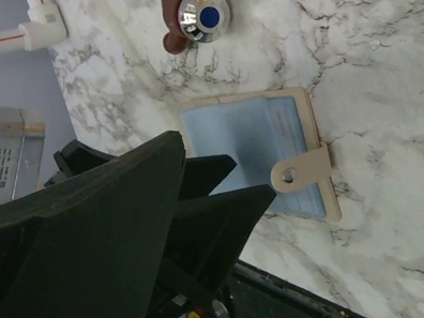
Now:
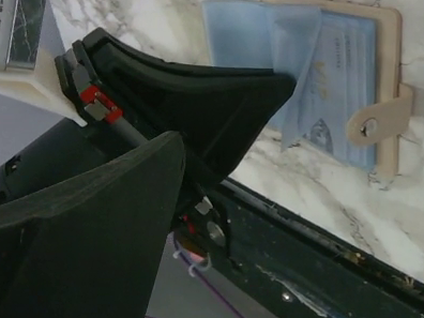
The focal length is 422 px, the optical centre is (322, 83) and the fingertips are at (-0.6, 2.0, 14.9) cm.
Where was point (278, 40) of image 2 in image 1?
[237, 128]
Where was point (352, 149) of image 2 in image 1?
[301, 202]
